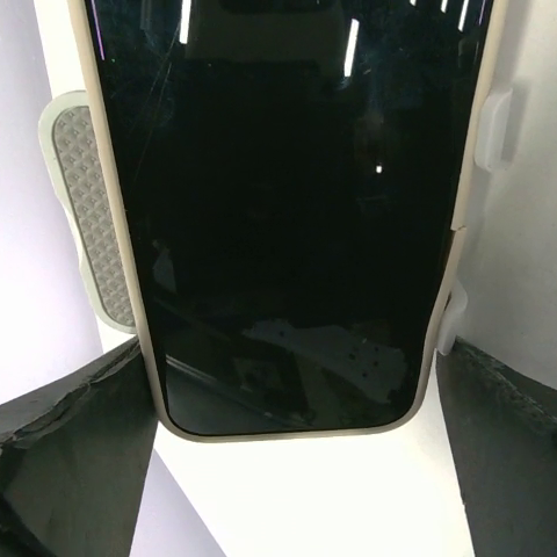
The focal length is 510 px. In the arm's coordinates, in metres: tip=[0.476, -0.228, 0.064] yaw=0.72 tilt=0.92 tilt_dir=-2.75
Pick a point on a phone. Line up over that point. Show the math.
Phone: at (284, 109)
Spot straight below the gripper: (302, 346)
Gap right in the picture ≈ 0.014 m (as if seen from straight overhead; perspective puts the point's pixel left of the landing spot)
Gap up in the picture ≈ 0.075 m
Picture right, in the arm's axes = (cos(yaw), sin(yaw)) = (cos(0.72), sin(0.72)) = (0.752, 0.659)
Picture up, in the arm's axes = (-sin(yaw), cos(yaw)) = (-0.659, 0.752)
Move = gap right × picture right + gap up × picture up = 0.014 × (0.752, 0.659) + 0.075 × (-0.659, 0.752) = (-0.039, 0.066) m
Goal = tip + move = (0.476, -0.228) + (-0.039, 0.066) = (0.437, -0.162) m
Length of the move = √((-0.039)² + 0.066²) = 0.077 m
Already lined up (within 0.02 m)? 0.077 ≥ 0.02, so no
